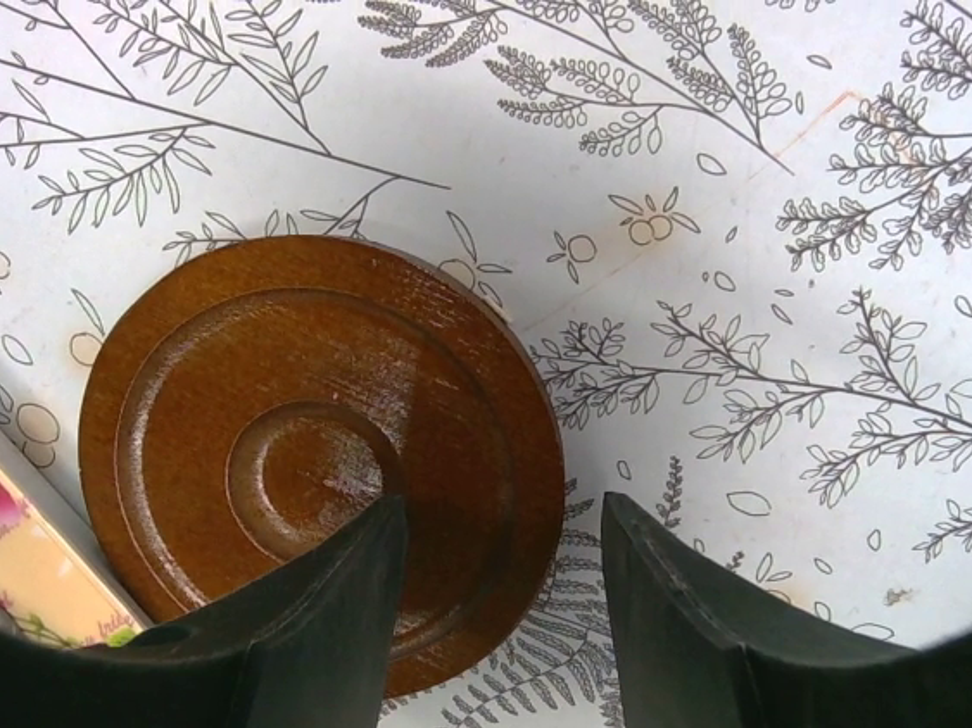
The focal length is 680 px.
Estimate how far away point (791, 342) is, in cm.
14.4
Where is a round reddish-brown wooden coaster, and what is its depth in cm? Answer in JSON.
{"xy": [294, 378], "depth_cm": 14.4}
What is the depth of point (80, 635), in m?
0.173
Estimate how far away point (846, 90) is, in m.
0.131
